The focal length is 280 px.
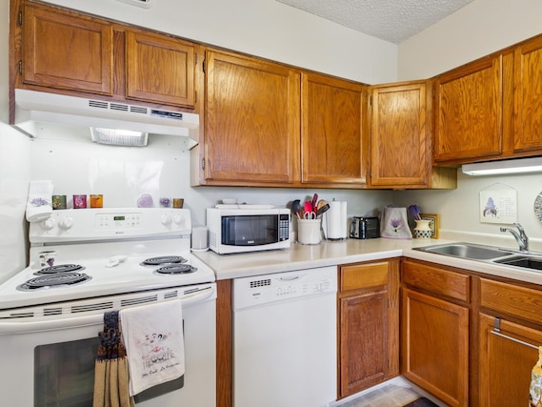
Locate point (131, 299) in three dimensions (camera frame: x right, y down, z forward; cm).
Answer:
(-53, 37, 110)

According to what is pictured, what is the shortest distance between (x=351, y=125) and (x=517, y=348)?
5.25ft

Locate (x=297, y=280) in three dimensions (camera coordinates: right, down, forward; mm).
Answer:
(142, 405, 1464)

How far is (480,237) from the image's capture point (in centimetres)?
193

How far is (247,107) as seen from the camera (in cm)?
173

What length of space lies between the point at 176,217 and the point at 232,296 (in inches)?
25.3

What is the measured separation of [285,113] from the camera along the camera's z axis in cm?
185

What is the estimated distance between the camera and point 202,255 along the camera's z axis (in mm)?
1668

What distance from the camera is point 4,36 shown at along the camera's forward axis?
1242 mm

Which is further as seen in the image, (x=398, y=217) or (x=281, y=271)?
(x=398, y=217)

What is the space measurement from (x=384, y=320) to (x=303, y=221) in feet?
2.72

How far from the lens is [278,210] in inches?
70.3

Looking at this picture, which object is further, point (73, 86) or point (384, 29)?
point (384, 29)

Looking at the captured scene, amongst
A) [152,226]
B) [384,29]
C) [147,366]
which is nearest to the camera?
[147,366]

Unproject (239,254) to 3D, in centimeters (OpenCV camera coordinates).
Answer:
(-18, 30, 167)

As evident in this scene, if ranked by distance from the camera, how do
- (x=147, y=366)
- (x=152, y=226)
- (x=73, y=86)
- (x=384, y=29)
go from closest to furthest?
1. (x=147, y=366)
2. (x=73, y=86)
3. (x=152, y=226)
4. (x=384, y=29)

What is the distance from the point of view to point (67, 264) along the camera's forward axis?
1455 mm

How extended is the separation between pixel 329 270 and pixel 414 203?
136cm

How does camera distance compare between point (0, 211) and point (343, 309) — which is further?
point (343, 309)

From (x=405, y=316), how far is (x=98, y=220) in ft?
6.27

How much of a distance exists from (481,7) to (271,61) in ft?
4.71

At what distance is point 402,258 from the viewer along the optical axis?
5.91ft

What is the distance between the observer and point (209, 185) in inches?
66.1
